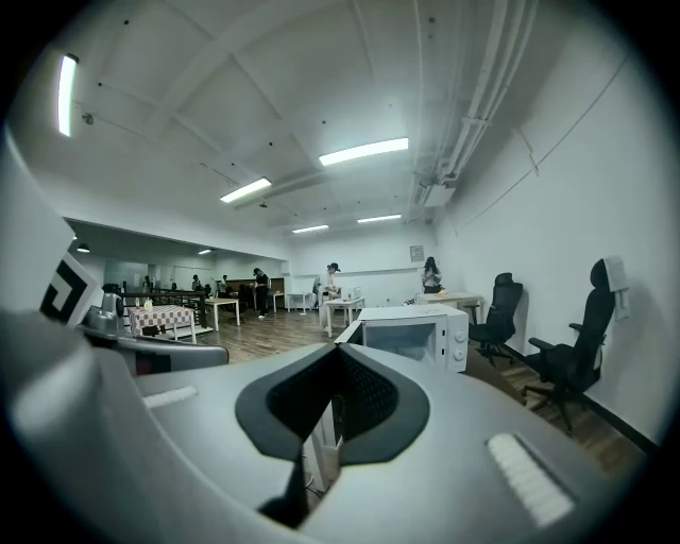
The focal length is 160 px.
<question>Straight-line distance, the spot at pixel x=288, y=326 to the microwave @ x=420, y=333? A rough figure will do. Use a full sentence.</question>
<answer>distance from the spot at pixel x=288, y=326 to the microwave @ x=420, y=333 is roughly 4.0 meters</answer>
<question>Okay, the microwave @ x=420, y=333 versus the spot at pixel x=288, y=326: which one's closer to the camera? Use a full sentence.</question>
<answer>Of the two, the microwave @ x=420, y=333 and the spot at pixel x=288, y=326, the one nearest the camera is the microwave @ x=420, y=333.</answer>
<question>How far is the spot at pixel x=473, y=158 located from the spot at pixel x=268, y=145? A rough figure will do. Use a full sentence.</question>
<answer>As the crow flies, the spot at pixel x=473, y=158 to the spot at pixel x=268, y=145 is 3.7 meters.</answer>
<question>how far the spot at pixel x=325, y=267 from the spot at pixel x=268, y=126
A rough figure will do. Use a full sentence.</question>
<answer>The actual distance between the spot at pixel x=325, y=267 and the spot at pixel x=268, y=126 is close to 4.6 meters.</answer>
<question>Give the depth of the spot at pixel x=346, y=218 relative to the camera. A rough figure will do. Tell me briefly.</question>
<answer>The spot at pixel x=346, y=218 sits 5.2 meters from the camera.</answer>
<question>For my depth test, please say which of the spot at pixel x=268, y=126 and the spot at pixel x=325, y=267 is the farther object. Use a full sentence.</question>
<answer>Depth comparison of the spot at pixel x=268, y=126 and the spot at pixel x=325, y=267: the farther is the spot at pixel x=325, y=267.</answer>
